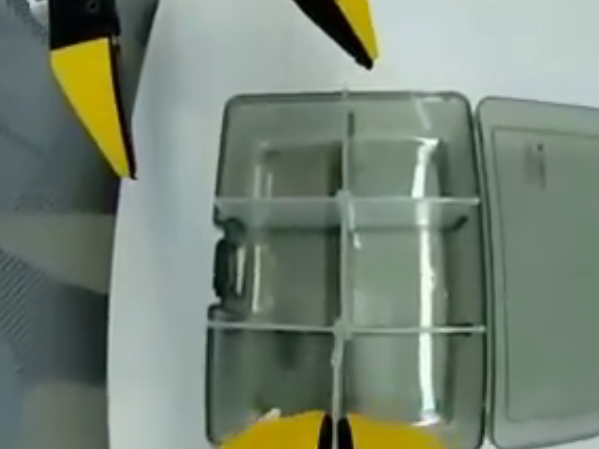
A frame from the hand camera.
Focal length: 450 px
[INFO] the surface at (295, 297) depth (from camera): 22.5 cm
[INFO] the surface at (487, 56) depth: 24.1 cm
[INFO] the surface at (255, 320) distance from the surface at (487, 56): 20.4 cm
[INFO] the surface at (532, 45) distance from the surface at (172, 284): 26.0 cm
[INFO] spatial distance the surface at (295, 297) to the surface at (233, 22): 18.1 cm
